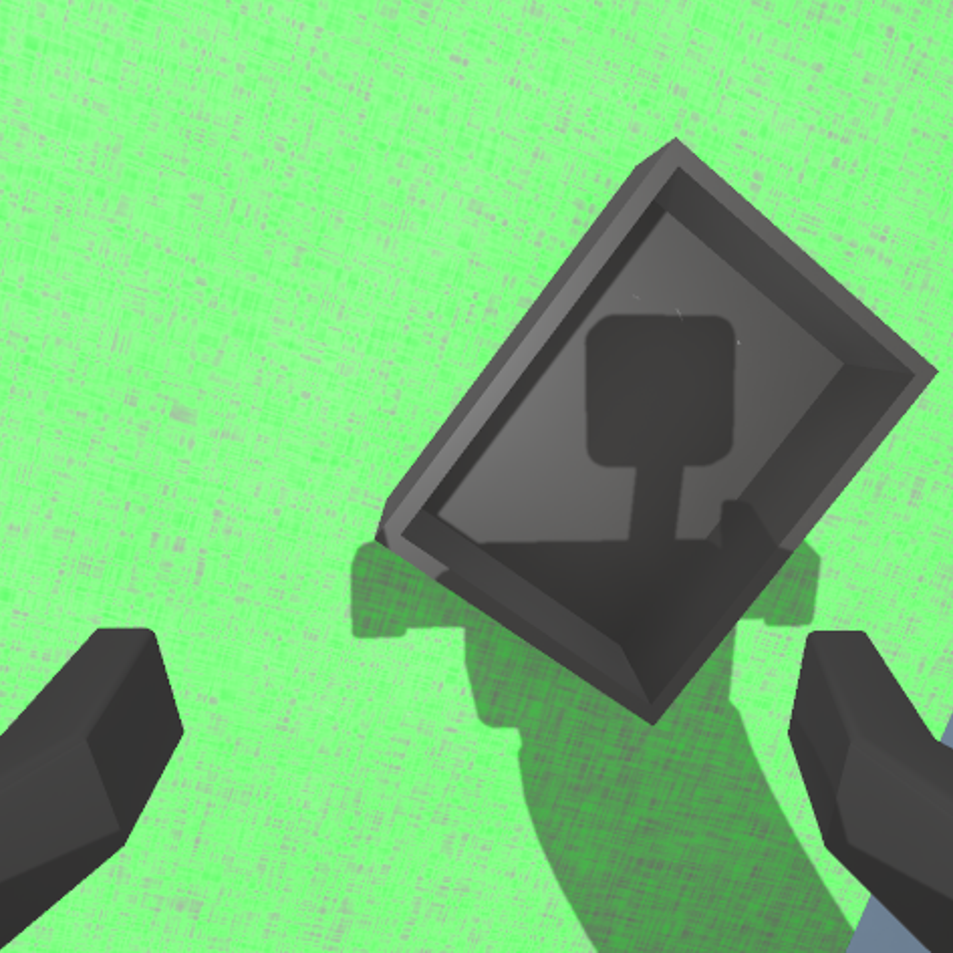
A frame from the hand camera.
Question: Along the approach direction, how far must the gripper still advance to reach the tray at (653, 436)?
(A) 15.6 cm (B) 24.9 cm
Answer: (A) 15.6 cm

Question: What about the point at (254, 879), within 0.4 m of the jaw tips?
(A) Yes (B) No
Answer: (A) Yes

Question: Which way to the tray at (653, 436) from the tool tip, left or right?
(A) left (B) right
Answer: (B) right

